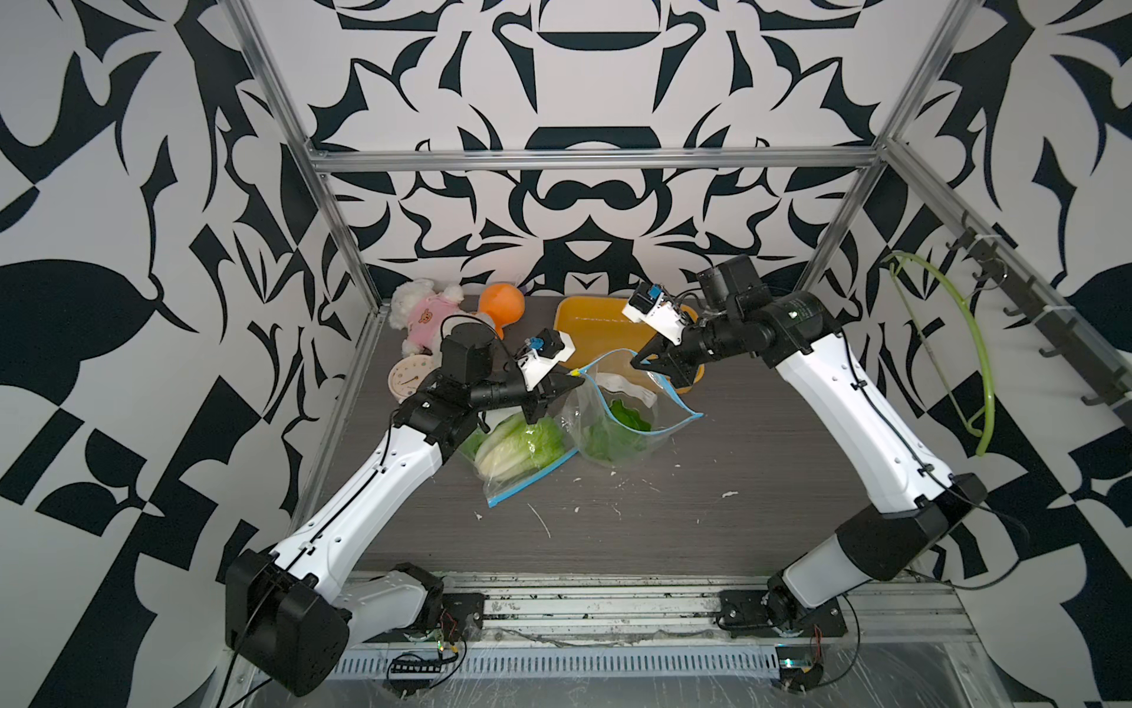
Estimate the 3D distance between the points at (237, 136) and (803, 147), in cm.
109.3
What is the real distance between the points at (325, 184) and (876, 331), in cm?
125.1
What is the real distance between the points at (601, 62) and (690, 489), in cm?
83.5
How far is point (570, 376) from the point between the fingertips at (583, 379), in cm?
3.4
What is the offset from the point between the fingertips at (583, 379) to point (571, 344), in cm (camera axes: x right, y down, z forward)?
-2.0, -5.4, -8.9
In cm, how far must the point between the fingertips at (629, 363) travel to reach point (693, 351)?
12.3
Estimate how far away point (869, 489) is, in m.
0.458
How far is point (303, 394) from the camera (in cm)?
95.8
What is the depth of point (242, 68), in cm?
78.9
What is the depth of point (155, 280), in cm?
60.5
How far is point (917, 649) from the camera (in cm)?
73.0
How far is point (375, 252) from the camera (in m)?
1.134
